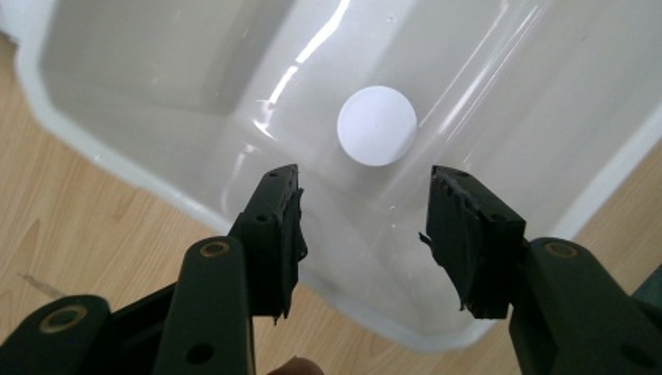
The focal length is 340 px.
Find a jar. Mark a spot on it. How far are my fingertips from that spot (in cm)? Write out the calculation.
Where the fingertips would meet: at (359, 210), depth ~ 11.4 cm
Jar: at (377, 124), depth ~ 18.1 cm
Forward = object depth - fingertip depth = 18.1 - 11.4 = 6.7 cm
Right of the fingertips ~ 1.5 cm
Down from the fingertips ~ -4.1 cm
Total distance = sqrt(forward**2 + right**2 + down**2) = sqrt(6.7**2 + 1.5**2 + (-4.1)**2) = 8.0 cm
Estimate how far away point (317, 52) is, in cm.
21.7
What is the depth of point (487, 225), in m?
0.075
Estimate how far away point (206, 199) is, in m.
0.122
